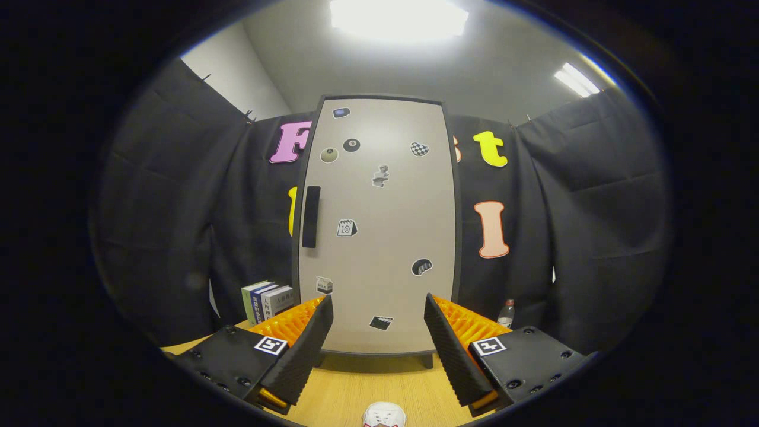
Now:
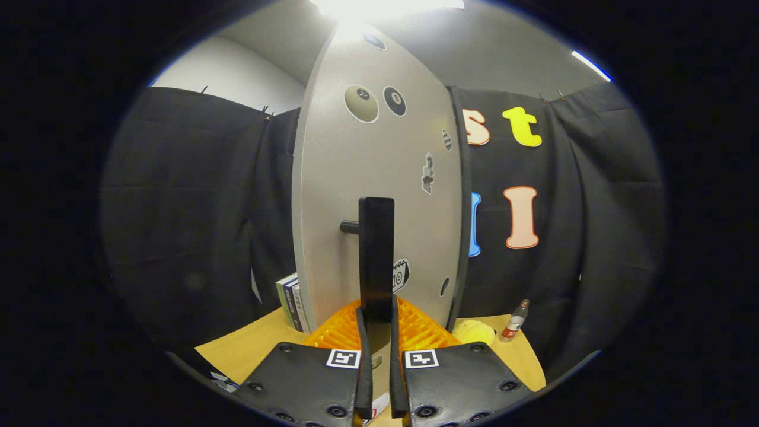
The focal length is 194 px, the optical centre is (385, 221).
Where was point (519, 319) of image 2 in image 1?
[507, 319]
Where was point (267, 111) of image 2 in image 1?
[249, 115]
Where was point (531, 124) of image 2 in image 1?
[498, 147]
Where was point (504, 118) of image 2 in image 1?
[475, 141]
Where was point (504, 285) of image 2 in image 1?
[480, 294]
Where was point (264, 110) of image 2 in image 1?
[248, 114]
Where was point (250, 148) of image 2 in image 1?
[227, 149]
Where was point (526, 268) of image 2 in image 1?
[499, 276]
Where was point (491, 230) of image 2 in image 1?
[464, 241]
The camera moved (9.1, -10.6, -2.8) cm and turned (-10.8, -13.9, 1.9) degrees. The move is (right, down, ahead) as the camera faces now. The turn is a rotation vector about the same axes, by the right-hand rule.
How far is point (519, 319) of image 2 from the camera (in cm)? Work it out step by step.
Same point in image 1: (507, 319)
Lens distortion: too large to triangulate
Depth by eye ~ 50.1 cm
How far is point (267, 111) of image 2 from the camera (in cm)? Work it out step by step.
Same point in image 1: (249, 115)
Lens distortion: too large to triangulate
Depth by eye ~ 103.2 cm
